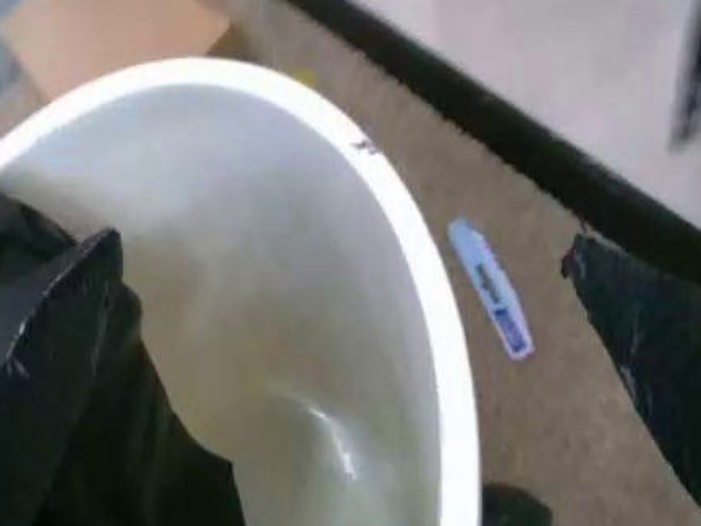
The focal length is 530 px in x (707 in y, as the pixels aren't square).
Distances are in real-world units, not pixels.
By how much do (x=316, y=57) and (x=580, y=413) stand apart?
0.38 meters

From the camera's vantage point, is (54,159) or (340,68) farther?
(340,68)

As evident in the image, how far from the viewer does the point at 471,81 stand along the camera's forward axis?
0.49m

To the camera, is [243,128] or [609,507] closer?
[243,128]

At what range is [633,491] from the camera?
1.309 feet

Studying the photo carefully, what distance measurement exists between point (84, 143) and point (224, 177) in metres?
0.07

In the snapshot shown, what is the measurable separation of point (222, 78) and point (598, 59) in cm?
27.9

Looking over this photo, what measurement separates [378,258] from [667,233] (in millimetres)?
311

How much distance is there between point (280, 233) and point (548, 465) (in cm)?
26.3

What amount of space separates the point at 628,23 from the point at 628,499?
0.795ft

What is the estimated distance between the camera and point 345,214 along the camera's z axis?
0.715 feet

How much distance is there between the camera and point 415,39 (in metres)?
0.51

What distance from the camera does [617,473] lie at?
40.5 cm

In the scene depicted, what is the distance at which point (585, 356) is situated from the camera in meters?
0.44

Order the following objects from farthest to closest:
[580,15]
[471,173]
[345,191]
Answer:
[471,173]
[580,15]
[345,191]

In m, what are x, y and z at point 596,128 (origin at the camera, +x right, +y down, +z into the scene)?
(0.183, -0.077, 0.420)

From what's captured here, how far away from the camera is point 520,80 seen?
445 mm

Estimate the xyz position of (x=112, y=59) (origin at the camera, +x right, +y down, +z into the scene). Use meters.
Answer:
(-0.271, -0.174, 0.563)

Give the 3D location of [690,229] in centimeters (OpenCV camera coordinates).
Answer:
(24.0, -1.9, 40.7)

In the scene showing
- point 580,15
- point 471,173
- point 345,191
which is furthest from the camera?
point 471,173

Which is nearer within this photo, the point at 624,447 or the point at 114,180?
the point at 114,180

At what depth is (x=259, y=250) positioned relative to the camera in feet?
0.91

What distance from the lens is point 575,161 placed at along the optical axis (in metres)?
0.45
